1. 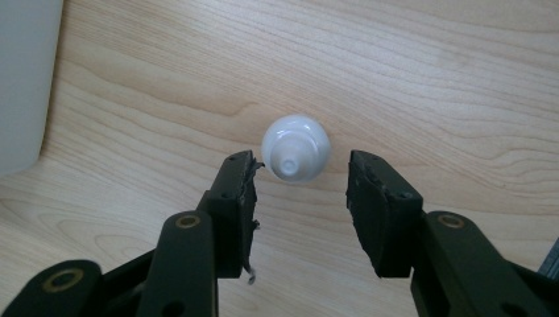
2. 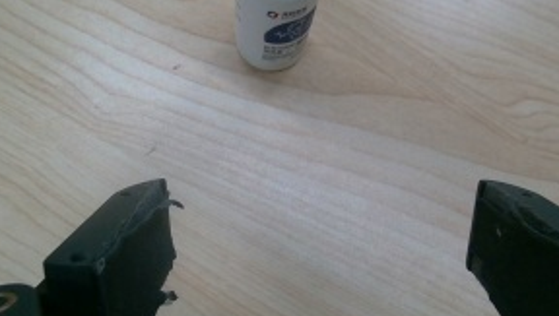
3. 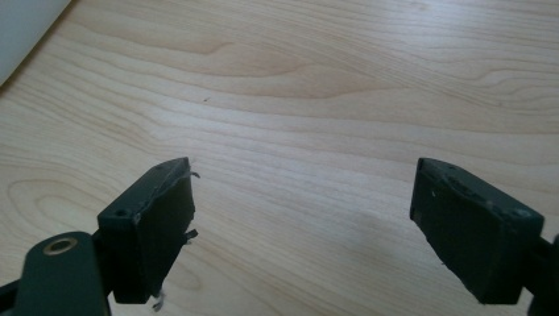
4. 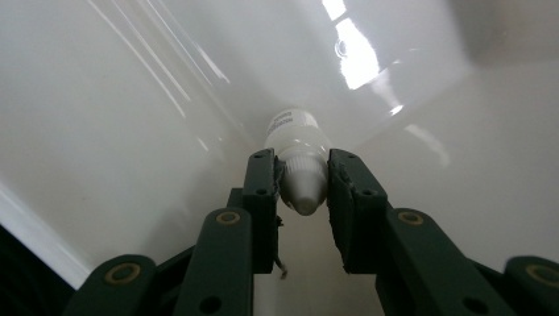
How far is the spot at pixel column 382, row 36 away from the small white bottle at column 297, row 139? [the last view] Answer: 0.085 m
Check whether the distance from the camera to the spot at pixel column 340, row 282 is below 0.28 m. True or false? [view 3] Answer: true
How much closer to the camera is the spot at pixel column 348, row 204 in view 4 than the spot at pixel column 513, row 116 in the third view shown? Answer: 0.064 m
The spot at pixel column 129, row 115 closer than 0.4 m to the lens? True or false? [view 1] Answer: true
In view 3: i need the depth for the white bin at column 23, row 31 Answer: 0.180 m
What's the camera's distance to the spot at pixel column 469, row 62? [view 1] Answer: 0.157 m
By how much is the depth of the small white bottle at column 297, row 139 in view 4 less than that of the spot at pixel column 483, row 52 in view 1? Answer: 0.036 m
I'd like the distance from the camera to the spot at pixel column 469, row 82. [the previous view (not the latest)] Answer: 0.153 m
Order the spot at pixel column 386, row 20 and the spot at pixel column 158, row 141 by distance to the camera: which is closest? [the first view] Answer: the spot at pixel column 386, row 20
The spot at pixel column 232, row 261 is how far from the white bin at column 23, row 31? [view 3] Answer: 0.196 m
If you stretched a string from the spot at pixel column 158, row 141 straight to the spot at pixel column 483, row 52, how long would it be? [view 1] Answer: 0.197 m
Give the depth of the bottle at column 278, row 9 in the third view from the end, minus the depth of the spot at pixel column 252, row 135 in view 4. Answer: -0.027 m
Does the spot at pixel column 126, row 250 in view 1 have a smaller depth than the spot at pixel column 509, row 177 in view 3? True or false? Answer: false
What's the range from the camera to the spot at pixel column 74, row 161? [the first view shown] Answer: 0.193 m
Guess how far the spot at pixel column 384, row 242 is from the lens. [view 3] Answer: 0.128 m
